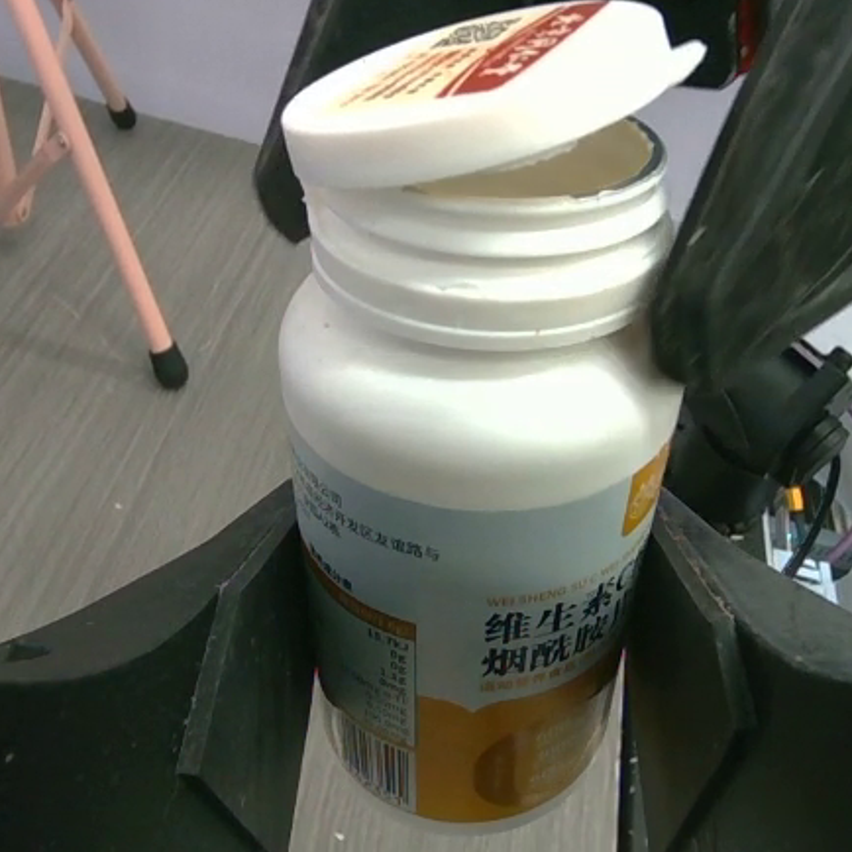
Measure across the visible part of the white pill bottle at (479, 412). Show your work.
Actual size ~ 4.4 cm
Opposite edges: (285, 400), (673, 424)
Apparent size = sqrt((673 - 285)**2 + (424 - 400)**2) = 389 px
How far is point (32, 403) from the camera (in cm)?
50.0
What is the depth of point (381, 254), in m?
0.082
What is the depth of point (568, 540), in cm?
9.4
